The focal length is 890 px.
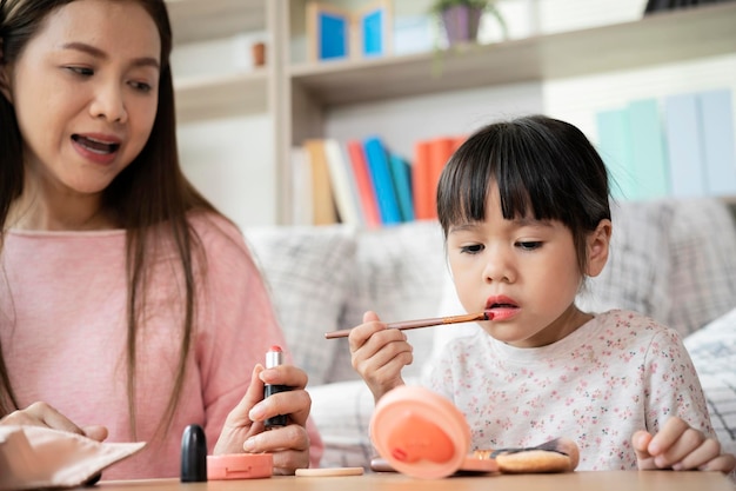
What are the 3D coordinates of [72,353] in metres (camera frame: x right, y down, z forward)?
(-0.43, 0.16, 1.31)

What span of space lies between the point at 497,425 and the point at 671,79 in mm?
1933

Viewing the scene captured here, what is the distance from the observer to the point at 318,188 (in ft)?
9.39

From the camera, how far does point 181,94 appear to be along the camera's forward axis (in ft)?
10.4

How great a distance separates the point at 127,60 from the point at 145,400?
0.50 meters

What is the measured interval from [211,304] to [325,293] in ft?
2.97

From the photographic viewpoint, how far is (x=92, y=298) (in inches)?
53.7

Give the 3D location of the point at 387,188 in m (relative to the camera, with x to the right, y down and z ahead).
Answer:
(0.06, -0.18, 2.81)

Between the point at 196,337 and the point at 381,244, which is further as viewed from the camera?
the point at 381,244

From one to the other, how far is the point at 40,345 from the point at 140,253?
0.20 meters

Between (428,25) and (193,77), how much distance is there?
3.13 ft

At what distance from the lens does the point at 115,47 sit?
1305 millimetres

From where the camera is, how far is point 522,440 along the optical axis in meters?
1.12

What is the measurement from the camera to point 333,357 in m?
2.29

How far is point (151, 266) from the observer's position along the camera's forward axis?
55.0 inches

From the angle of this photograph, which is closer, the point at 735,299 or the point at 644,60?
the point at 735,299

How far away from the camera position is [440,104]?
9.80 feet

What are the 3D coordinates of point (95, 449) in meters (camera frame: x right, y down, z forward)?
(-0.22, 0.17, 0.73)

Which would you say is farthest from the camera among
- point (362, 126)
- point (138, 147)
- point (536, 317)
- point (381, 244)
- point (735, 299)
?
point (362, 126)

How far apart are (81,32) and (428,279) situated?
4.23 feet

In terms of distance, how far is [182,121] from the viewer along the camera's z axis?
10.9 ft

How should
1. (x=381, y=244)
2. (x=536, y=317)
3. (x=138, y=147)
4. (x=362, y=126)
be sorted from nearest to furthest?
(x=536, y=317) < (x=138, y=147) < (x=381, y=244) < (x=362, y=126)
